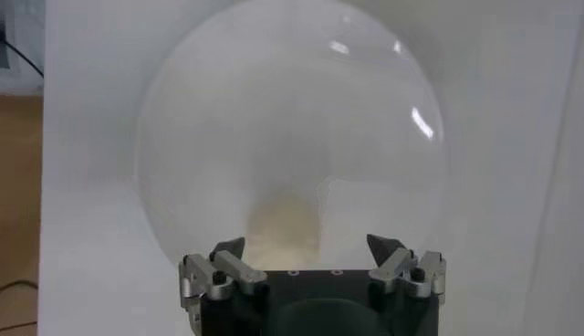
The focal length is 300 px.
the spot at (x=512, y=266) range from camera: 409 millimetres.
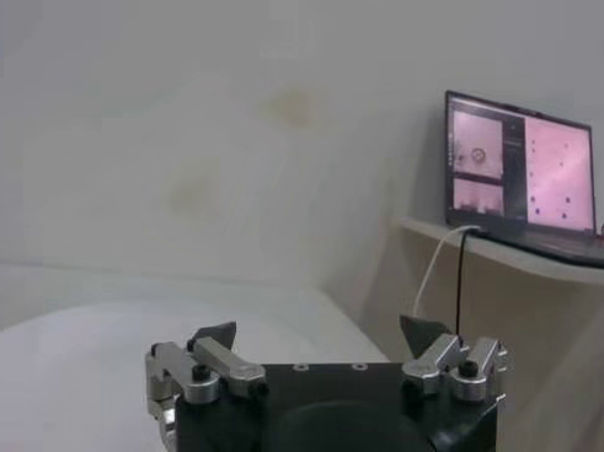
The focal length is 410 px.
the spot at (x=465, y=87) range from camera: 797 millimetres.
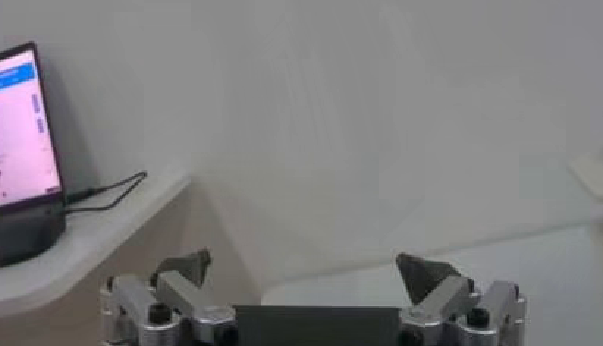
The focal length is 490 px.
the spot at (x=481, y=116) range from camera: 629 millimetres.
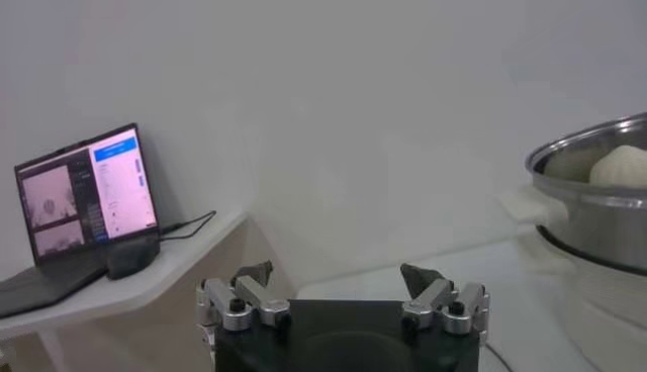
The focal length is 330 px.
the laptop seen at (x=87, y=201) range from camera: 745 millimetres.
